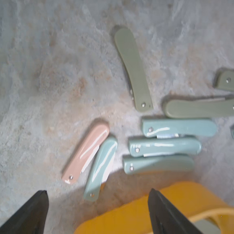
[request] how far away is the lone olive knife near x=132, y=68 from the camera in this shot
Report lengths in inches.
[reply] about 6.5 inches
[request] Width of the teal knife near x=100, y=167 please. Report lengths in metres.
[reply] about 0.026 metres
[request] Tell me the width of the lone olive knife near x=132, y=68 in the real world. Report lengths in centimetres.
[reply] about 2.2 centimetres
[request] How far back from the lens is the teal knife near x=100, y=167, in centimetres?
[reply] about 18.6 centimetres
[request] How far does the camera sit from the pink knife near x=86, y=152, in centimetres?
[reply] about 18.0 centimetres
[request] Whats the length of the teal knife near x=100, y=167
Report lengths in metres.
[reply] about 0.098 metres
